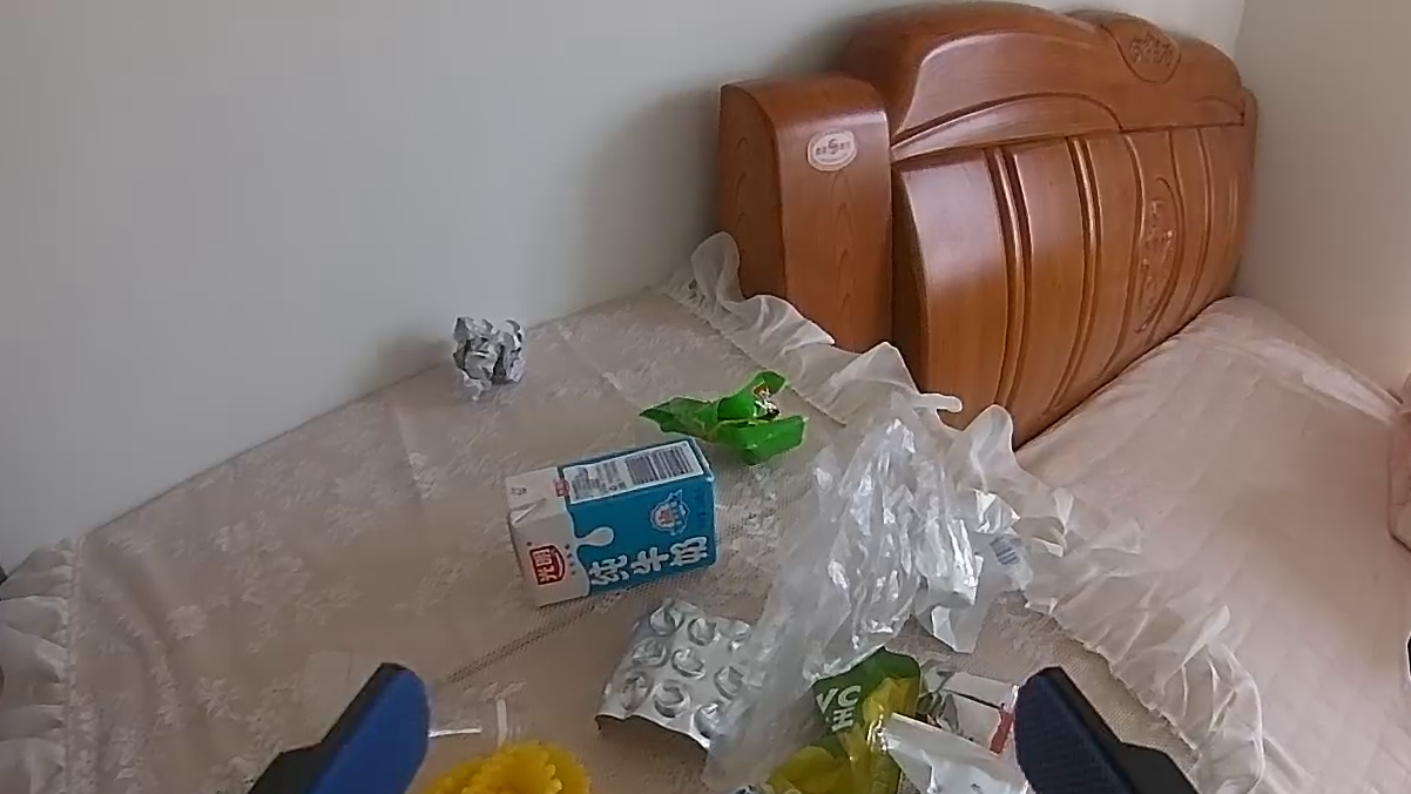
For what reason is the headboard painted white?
It is not white; it is brown wood.
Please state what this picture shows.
The picture shows assorted packaging and litter lying on a lace-covered surface beside a wooden headboard, with the tips of a gripper visible at the bottom edge.
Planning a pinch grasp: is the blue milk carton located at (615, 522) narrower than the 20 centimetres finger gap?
yep
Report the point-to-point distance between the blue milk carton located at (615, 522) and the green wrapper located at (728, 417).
12 centimetres
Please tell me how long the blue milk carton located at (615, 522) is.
11 centimetres
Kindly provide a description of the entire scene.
A pale, lace-patterned cloth with ruffled edges covers a surface set against a plain light wall, next to a bed with a carved, glossy headboard. Various discarded items are scattered across the cloth, including a carton, crumpled material, clear plastic and several wrappers. Two dark-and-blue gripper fingers extend into view from below.
